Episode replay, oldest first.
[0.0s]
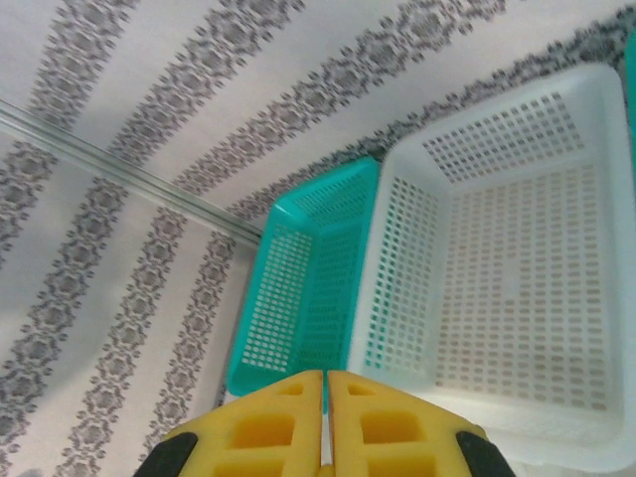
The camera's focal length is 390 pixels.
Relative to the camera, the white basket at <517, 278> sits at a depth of 43.3 cm.
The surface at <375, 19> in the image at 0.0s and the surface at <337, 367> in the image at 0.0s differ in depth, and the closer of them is the surface at <375, 19> in the image at 0.0s.
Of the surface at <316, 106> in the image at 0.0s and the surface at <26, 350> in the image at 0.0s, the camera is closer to the surface at <316, 106> in the image at 0.0s.
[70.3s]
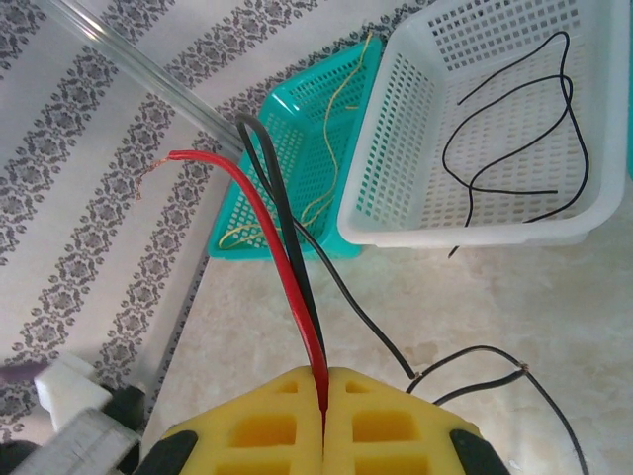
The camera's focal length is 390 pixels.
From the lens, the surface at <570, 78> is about 44.2 cm away.
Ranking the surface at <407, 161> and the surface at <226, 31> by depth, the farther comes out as the surface at <226, 31>.
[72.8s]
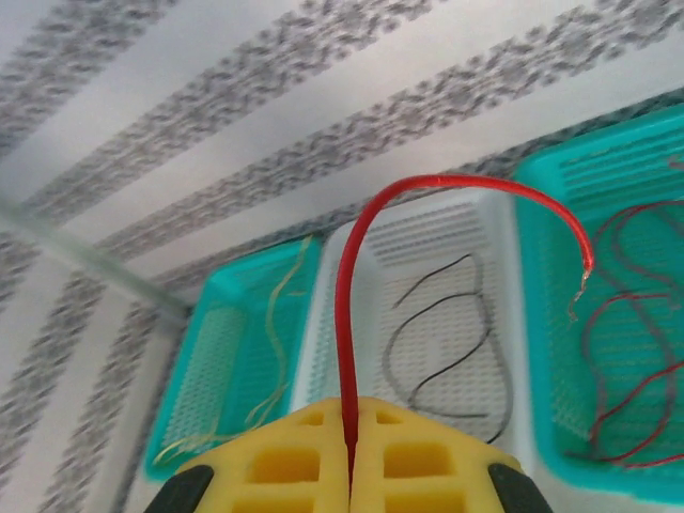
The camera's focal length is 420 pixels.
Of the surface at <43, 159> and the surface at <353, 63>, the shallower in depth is the surface at <353, 63>.
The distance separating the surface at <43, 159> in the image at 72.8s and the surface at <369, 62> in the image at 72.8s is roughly 52.5 cm.
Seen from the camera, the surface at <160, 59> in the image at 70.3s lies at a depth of 78.9 cm.
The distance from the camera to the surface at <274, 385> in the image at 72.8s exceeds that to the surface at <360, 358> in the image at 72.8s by 8.8 cm.
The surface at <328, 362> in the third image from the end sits 60.6 cm from the camera.
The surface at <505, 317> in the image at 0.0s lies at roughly 42.7 cm from the camera.
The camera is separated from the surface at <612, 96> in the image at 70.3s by 30.3 cm.
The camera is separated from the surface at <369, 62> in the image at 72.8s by 45.3 cm.
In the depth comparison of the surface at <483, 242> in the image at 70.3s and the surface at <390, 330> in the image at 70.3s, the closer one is the surface at <483, 242> in the image at 70.3s.
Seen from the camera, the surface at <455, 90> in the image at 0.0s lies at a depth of 48.3 cm.
